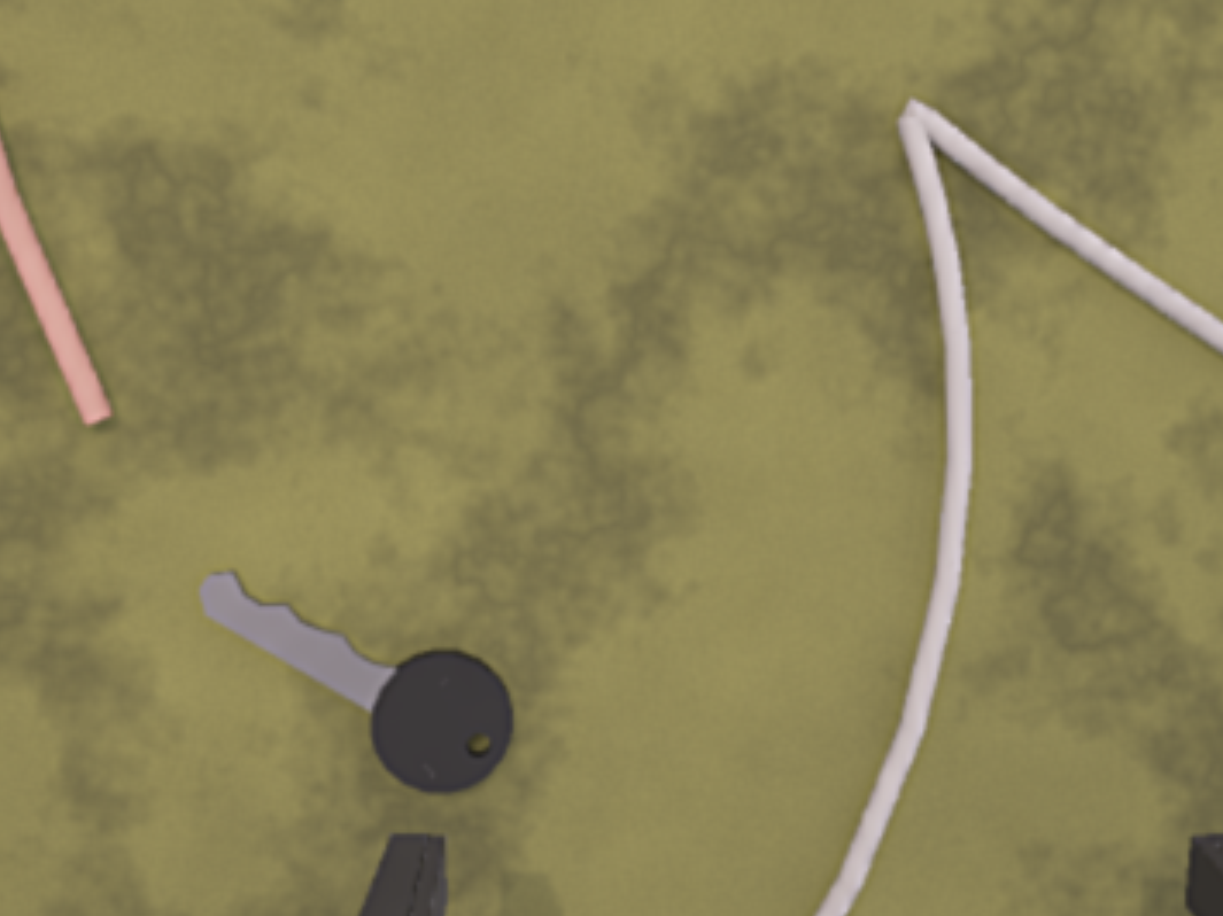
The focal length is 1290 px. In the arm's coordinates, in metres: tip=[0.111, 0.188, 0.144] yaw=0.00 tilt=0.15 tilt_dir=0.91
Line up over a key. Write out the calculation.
Key: pixel (401, 697)
Where the gripper would land: (735, 734)
Gap right in the image ≈ -0.057 m
Gap up in the image ≈ 0.010 m
Image right, in the arm's axes = (cos(yaw), sin(yaw)) = (cos(0.00), sin(0.00)) = (1.000, 0.000)
Image up, in the arm's axes = (-sin(yaw), cos(yaw)) = (0.000, 1.000)
Move = gap right * image right + gap up * image up = -0.057 * (1.000, 0.000) + 0.010 * (0.000, 1.000) = (-0.057, 0.010) m
Goal = tip + move = (0.111, 0.188) + (-0.057, 0.010) = (0.054, 0.198) m
Length of the move = sqrt((-0.057)^2 + 0.010^2) = 0.058 m
Lined up before the move (within 0.02 m)? 0.058 >= 0.02, so no
